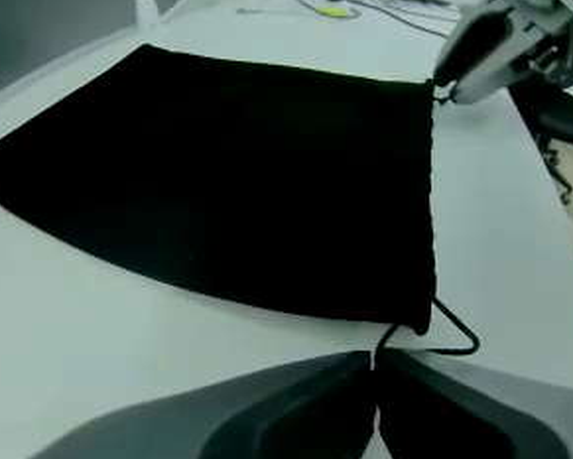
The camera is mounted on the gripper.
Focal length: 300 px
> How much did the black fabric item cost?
I can't tell its price from the photo.
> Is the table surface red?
No, it's whitish.
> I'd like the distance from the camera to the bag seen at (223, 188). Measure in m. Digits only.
0.178
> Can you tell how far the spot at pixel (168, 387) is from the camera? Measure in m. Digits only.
0.116
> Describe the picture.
A black fabric item that looks like a drawstring pouch lies on a pale table, with dark gripper fingers at its cord in the foreground and another gripper at its far corner.
